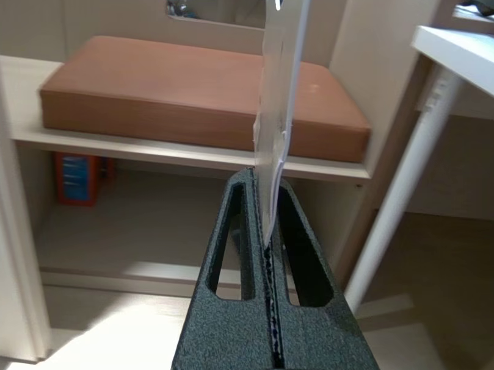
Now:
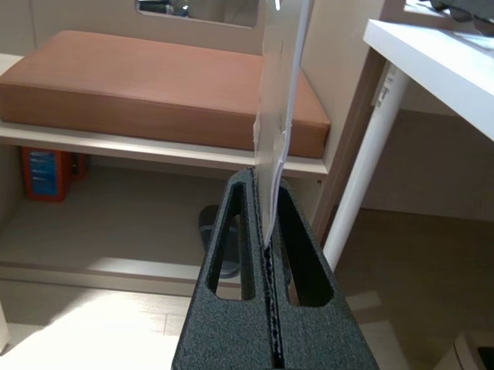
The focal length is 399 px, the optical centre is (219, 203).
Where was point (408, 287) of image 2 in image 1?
[438, 289]
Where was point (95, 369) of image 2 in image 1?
out of view
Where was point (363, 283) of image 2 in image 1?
[393, 285]
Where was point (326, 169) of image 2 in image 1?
[368, 174]
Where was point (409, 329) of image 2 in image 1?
[442, 331]
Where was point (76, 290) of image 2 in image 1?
[112, 295]
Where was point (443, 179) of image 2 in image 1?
[467, 180]
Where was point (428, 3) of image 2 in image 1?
[473, 9]
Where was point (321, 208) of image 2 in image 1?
[362, 212]
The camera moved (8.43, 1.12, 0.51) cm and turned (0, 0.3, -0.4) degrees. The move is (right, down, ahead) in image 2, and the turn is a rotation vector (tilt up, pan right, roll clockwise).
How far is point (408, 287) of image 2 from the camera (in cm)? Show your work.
Match in image 1: (438, 289)
Lens distortion: small
Corrected for the turn = (438, 289) rotated by (0, -0.3, 0.4) degrees = (435, 290)
Parallax in x = 435 - 408 = 27 px
Pixels from centre = 435 - 219 = 216 px
Depth = (focal length × move right - pixels from centre × move ahead) / parallax = (399 × 8.43 - 216 × 0.51) / 27 = (3363.57 - 110.16) / 27 = 3253.41 / 27 = 120.5 cm
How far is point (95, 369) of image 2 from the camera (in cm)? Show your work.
Match in image 1: out of view, so can't triangulate
Depth by eye ≈ 86.8 cm
